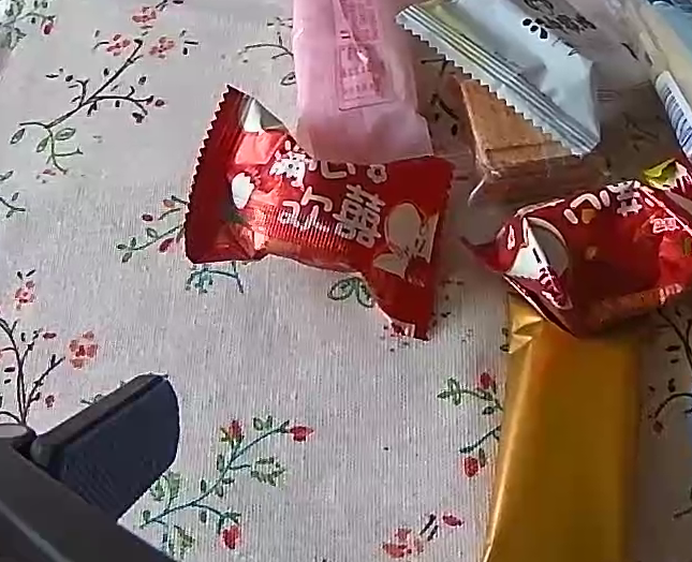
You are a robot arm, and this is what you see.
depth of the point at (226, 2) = 11 inches
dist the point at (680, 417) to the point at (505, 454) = 2 inches
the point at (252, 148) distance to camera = 9 inches
